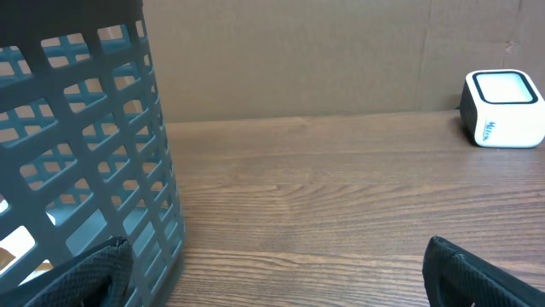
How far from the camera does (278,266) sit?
0.289 meters

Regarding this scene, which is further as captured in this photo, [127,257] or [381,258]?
[381,258]

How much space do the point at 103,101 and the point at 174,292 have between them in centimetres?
20.5

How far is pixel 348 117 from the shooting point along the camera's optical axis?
592 millimetres

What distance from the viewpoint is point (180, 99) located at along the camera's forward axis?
667 millimetres

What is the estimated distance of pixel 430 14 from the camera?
19.66 inches

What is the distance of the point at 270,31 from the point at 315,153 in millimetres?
274

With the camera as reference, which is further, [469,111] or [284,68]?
[284,68]

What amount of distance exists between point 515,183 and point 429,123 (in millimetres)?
197

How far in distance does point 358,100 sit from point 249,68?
0.815 ft

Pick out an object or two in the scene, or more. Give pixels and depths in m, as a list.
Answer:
- scanner (504, 108): 0.409 m
- basket wall (85, 146): 0.149 m

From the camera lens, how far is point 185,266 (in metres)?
0.302

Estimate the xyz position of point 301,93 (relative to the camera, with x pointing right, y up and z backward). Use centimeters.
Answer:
(5.9, 13.5, -61.2)

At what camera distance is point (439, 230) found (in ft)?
1.002

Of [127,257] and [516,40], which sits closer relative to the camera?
[127,257]

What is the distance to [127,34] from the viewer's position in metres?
0.180

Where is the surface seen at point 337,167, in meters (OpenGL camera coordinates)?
(0.099, -0.020, -0.433)

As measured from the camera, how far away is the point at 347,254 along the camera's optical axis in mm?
292
